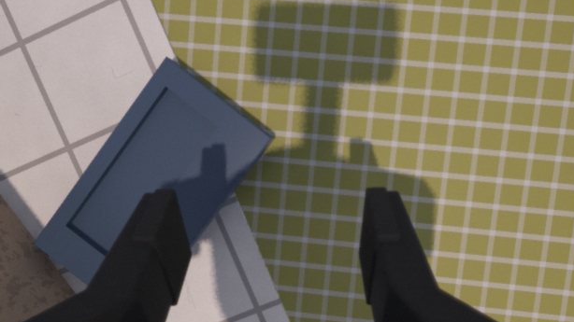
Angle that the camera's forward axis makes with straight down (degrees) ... 5 degrees
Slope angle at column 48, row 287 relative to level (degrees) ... 90 degrees
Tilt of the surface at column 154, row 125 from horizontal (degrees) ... 0 degrees
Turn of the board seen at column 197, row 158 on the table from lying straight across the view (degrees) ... 52 degrees
